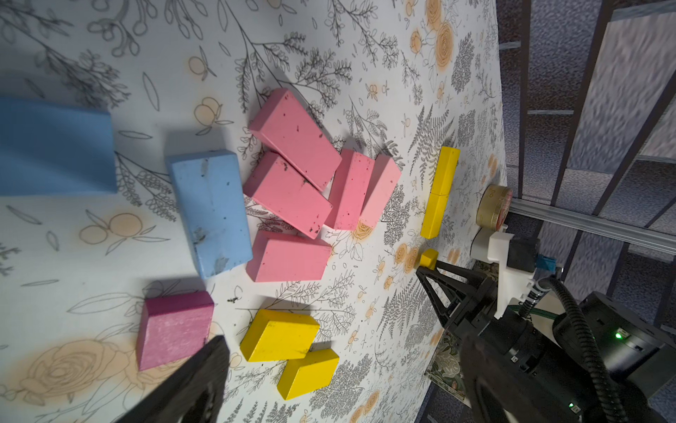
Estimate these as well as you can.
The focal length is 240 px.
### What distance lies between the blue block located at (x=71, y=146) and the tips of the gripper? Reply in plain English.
The Euclidean distance from the gripper fingertips to the blue block located at (x=71, y=146) is 4.6 inches.

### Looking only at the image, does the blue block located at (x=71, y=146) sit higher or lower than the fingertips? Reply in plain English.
In the image, the blue block located at (x=71, y=146) appears higher than the fingertips.

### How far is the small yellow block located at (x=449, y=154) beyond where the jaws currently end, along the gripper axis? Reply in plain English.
Only counting the approach direction, the small yellow block located at (x=449, y=154) is forward of the fingertip plane by 9.6 inches.

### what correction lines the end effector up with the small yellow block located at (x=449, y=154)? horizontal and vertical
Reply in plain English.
Centering the claw on the small yellow block located at (x=449, y=154) means moving it 5.6 inches right and 0.3 inches up.

